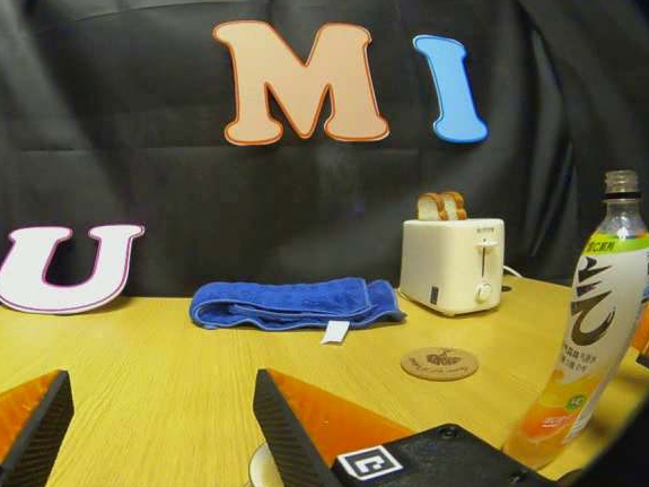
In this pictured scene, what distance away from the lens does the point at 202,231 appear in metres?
0.74

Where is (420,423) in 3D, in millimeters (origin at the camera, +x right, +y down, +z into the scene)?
(102, 170, 275)

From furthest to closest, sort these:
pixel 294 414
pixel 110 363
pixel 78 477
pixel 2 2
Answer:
pixel 2 2 > pixel 110 363 > pixel 78 477 > pixel 294 414

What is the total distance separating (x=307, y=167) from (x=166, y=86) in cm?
36.3

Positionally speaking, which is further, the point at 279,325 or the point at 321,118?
the point at 321,118

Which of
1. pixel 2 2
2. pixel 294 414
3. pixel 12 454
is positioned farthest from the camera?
pixel 2 2

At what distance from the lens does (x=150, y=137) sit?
0.67 meters

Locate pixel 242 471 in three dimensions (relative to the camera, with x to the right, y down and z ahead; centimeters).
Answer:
(-3.4, 17.5, 19.8)

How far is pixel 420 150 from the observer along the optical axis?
2.650ft

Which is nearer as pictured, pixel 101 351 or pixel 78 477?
pixel 78 477

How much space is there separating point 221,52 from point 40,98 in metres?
0.46

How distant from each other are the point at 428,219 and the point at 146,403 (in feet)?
1.95

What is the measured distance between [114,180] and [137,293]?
0.997 ft

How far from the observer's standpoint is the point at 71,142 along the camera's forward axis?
0.63 m

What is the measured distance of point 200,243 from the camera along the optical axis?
2.445 ft

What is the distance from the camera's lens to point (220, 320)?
0.53 m

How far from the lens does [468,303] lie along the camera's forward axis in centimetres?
57.1

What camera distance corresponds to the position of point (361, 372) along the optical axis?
1.278ft

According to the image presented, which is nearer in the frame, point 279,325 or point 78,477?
point 78,477

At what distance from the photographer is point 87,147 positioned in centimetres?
64.8

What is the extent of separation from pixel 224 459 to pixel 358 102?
0.75 metres

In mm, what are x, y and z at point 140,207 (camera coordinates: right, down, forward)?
(-395, -88, 702)

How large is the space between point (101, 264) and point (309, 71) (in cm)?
63.5
